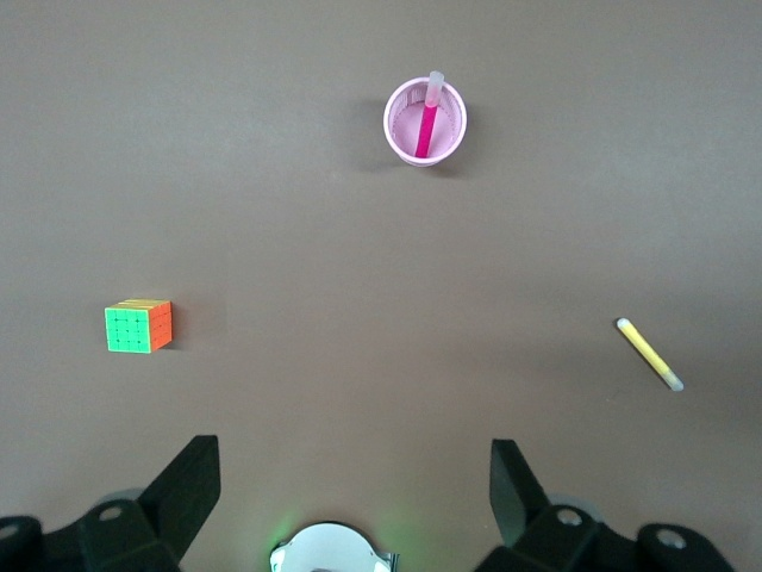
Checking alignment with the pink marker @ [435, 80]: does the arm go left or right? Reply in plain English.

To line up with the pink marker @ [435, 80], the gripper must shift right.

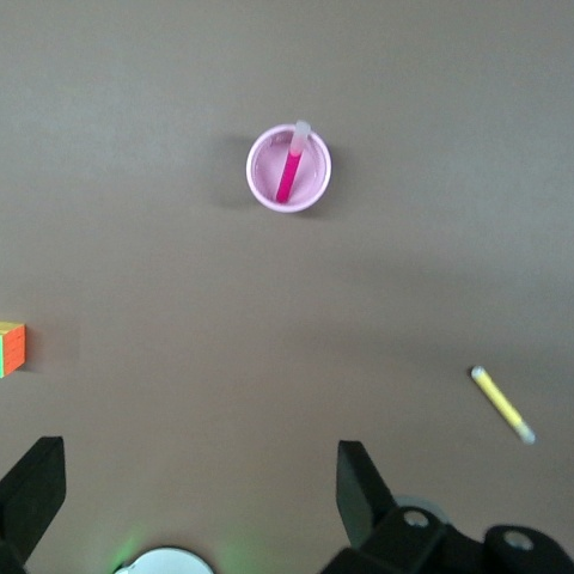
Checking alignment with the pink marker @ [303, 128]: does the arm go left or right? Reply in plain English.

To line up with the pink marker @ [303, 128], the gripper must shift right.

